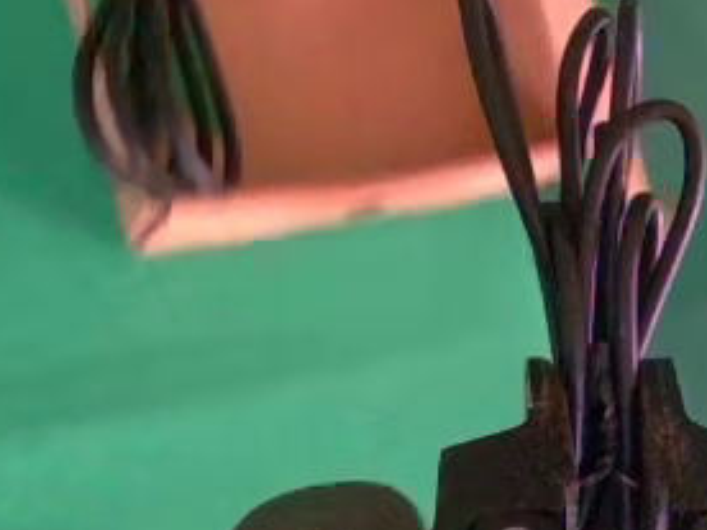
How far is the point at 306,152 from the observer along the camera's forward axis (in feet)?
1.558

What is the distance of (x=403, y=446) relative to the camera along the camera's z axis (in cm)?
45.9

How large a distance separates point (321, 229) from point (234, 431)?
92 millimetres

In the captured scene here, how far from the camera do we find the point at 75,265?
0.425m

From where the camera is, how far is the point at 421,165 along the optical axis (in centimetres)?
49.6

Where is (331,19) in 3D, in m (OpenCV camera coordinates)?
(-0.007, -0.104, 0.496)

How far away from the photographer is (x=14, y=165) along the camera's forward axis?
0.427 m

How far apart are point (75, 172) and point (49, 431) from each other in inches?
3.77

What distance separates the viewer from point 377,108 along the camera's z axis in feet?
1.623

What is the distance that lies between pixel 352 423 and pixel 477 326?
0.075m

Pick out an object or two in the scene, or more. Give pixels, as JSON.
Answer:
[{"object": "power cord", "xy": [149, 3]}]

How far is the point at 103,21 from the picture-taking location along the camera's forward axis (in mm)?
427

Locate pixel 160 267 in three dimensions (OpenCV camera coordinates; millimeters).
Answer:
(-70, 2, 438)

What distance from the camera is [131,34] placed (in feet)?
1.408

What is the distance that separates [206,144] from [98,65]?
46 millimetres
